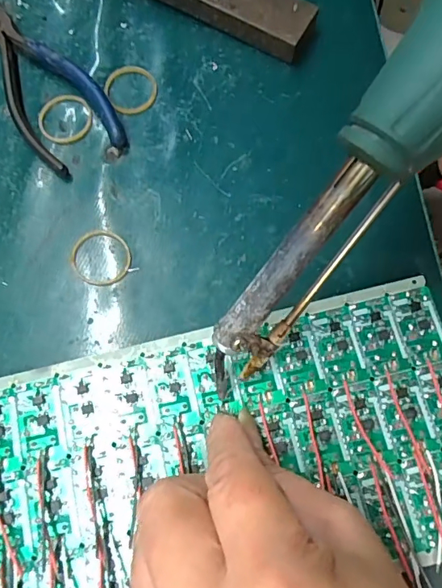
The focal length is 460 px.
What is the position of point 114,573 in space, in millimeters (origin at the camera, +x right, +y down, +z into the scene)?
(-42, 111, 183)

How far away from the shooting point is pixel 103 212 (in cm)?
23.9

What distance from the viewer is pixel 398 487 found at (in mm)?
191

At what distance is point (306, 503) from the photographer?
0.515 ft

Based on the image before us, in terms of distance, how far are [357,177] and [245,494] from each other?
10.6 cm

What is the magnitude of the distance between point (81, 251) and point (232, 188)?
84 millimetres

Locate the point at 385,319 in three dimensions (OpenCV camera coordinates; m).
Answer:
(0.075, 0.012, 0.210)

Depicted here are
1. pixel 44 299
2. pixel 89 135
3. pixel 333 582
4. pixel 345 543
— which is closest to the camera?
pixel 333 582

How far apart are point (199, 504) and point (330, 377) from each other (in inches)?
3.38

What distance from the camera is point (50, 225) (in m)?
0.238

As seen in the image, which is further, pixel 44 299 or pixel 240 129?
pixel 240 129

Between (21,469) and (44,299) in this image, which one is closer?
(21,469)

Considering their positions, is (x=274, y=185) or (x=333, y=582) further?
(x=274, y=185)

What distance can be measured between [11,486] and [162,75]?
223 millimetres

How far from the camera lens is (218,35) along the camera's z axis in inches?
10.52

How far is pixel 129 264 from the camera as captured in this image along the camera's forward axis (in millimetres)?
231

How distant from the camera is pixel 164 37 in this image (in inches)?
10.61

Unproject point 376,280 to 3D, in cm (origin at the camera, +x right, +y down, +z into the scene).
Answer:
(7.7, -0.7, 22.9)

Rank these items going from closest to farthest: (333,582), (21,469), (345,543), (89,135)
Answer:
(333,582) < (345,543) < (21,469) < (89,135)

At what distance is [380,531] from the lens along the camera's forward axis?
18.7cm

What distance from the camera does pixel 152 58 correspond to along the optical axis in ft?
0.873

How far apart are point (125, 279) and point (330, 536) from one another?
5.65 inches

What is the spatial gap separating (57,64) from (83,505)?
22.6 cm
